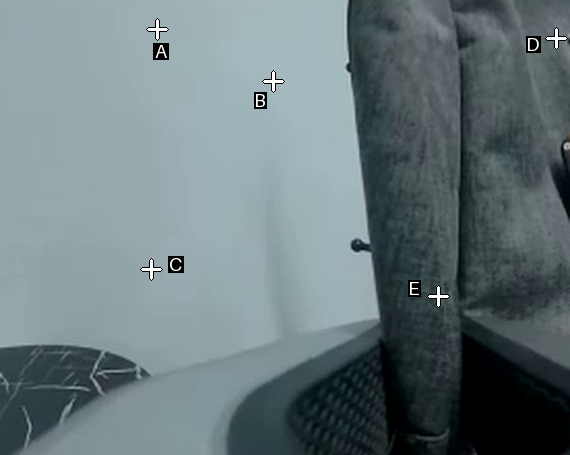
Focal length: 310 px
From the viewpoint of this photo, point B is 1107mm away.
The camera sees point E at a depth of 82mm.
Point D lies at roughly 97mm from the camera.
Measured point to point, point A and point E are 1143mm apart.
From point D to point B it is 1113mm.
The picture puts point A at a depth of 924mm.
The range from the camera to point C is 1007mm.
